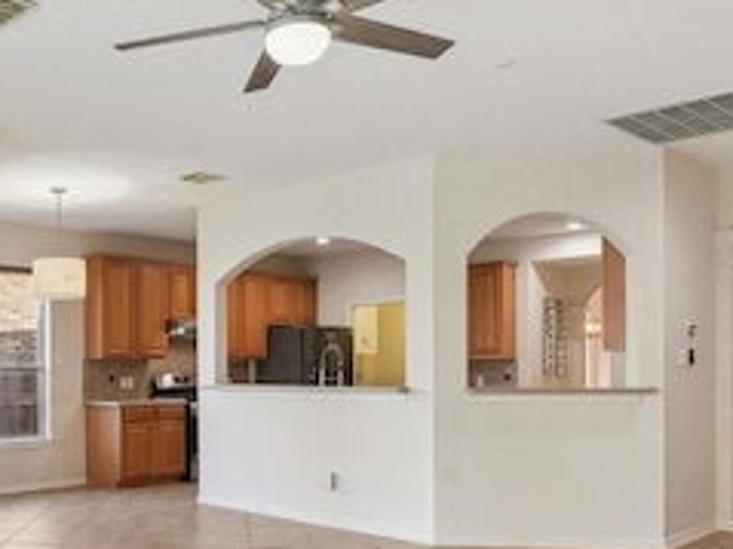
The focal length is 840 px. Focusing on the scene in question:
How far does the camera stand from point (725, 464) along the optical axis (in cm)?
698

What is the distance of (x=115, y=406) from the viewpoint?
7994 millimetres

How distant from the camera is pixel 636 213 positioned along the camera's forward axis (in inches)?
251

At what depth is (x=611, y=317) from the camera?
7.29 metres

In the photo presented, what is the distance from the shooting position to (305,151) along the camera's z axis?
19.4 ft

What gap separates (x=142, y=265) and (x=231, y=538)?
3639 mm

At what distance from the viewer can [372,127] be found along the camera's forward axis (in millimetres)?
5432

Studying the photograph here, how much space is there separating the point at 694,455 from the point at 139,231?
527cm

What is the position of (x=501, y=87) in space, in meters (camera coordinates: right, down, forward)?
(0.60, -0.93, 4.83)

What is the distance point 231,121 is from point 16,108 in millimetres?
1250

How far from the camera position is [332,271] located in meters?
10.1

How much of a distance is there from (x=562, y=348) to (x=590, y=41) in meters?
6.37

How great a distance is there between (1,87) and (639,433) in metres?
4.61

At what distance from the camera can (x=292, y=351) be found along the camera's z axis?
332 inches

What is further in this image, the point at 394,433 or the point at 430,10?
the point at 394,433

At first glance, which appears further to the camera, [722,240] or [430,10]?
[722,240]

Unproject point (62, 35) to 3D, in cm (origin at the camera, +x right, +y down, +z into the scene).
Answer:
(-132, -103, 357)

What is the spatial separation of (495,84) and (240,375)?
5279 mm

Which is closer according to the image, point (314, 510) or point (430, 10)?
point (430, 10)

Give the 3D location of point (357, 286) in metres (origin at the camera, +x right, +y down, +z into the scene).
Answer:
(-0.20, 0.17, 9.88)

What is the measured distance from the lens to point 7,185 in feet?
20.3
